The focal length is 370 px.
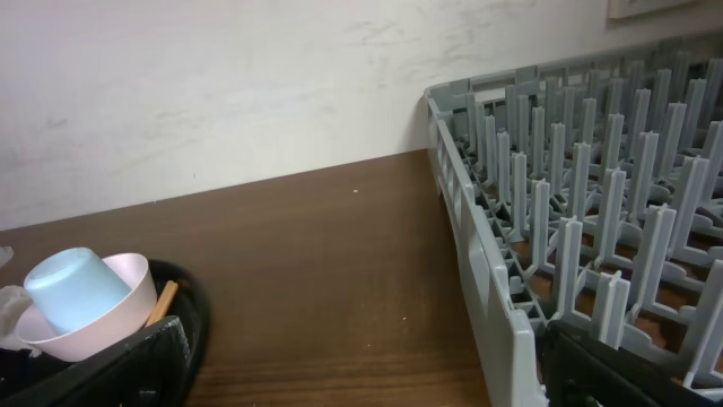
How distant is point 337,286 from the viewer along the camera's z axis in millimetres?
367

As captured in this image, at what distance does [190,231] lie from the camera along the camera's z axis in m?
0.540

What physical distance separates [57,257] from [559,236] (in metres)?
0.433

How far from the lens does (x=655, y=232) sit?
24.1 centimetres

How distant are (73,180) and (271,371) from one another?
0.604m

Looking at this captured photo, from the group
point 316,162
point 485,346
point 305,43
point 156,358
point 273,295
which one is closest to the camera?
point 156,358

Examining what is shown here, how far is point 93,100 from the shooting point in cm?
58.8

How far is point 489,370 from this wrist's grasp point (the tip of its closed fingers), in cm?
18.0

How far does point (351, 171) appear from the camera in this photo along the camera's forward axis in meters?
0.599

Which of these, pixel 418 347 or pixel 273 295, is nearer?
pixel 418 347

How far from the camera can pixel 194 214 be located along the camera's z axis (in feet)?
1.927

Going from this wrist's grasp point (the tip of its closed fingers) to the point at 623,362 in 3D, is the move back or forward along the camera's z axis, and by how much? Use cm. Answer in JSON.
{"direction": "back", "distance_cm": 2.6}

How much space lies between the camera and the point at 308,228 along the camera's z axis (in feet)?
1.554

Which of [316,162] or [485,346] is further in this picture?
[316,162]

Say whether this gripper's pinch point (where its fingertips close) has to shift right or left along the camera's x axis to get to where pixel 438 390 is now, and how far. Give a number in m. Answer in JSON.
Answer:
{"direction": "right", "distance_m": 0.056}

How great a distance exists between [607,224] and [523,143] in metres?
0.266

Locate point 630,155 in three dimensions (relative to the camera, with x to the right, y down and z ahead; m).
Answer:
(0.322, -0.055, 0.428)

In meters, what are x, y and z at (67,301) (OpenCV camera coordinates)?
(-0.257, 0.088, 0.321)

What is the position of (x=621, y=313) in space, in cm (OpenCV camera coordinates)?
(15.2, 6.4, 20.9)

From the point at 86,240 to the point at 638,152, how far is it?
2.478 feet

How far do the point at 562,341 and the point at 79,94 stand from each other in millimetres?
735

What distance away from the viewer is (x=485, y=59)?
53.8 centimetres

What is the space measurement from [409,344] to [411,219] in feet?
0.583

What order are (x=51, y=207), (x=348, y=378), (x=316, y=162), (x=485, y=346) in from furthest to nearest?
(x=51, y=207) > (x=316, y=162) > (x=348, y=378) > (x=485, y=346)

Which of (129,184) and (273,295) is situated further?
(129,184)

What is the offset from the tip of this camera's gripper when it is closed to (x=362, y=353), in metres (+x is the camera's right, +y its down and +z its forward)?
(0.003, 0.086, 0.198)

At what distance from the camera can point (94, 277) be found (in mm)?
330
